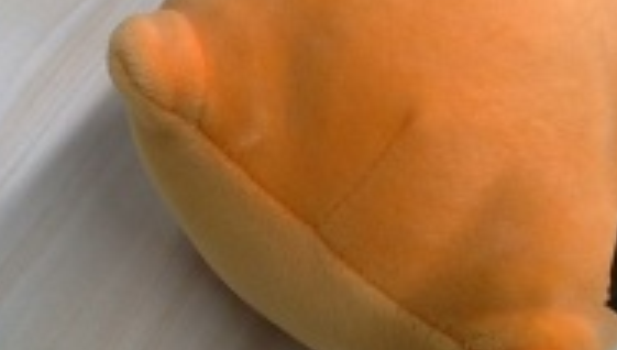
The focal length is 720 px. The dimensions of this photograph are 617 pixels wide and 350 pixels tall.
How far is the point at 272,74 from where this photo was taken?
13.1 cm

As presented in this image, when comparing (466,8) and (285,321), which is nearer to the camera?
(466,8)

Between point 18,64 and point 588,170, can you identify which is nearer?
point 588,170

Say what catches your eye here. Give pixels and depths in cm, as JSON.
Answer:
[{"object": "orange plush", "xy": [420, 104], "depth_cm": 12.4}]

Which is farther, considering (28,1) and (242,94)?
(28,1)

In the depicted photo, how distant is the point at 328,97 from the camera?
128 mm

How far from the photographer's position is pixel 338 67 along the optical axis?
12.7cm

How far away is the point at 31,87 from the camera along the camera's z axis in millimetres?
211

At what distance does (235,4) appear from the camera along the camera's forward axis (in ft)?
0.446

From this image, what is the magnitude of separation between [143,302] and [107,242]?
0.020m

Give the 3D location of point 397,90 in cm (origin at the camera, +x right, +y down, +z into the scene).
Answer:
(1.5, -1.5, 12.5)

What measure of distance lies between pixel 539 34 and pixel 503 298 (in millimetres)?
46

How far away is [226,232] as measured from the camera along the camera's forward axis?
14.2cm

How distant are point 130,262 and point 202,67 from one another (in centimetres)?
7.7

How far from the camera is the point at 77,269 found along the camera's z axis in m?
0.184

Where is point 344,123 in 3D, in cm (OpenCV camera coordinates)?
(0.6, -0.9, 12.7)

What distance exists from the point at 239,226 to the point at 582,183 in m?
0.062

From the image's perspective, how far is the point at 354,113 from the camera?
0.126 metres
